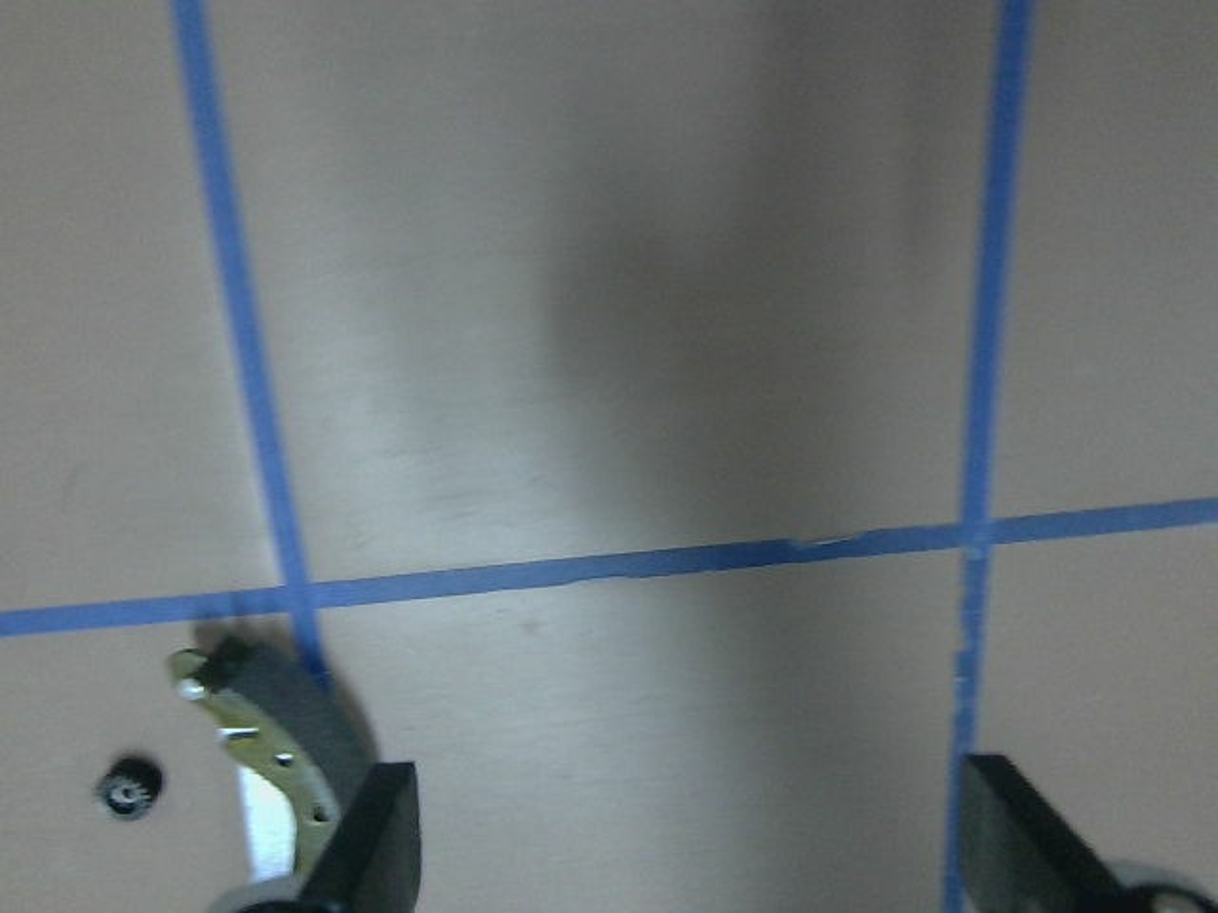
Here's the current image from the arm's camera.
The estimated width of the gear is 20 millimeters.
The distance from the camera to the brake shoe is 291 millimeters.
